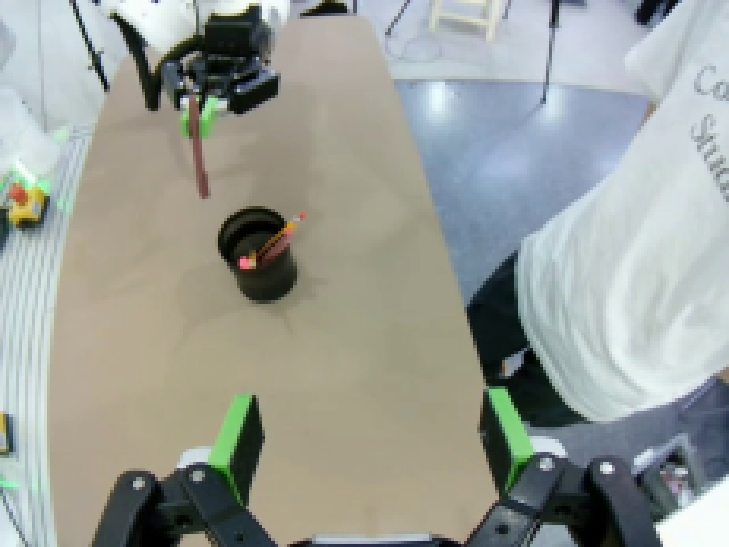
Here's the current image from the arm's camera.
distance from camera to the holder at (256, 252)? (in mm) 454
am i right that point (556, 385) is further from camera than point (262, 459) yes
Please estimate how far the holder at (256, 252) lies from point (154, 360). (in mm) 207
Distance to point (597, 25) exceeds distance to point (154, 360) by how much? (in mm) 2215
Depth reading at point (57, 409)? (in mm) 443
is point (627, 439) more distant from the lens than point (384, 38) no
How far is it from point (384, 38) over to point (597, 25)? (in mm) 2072
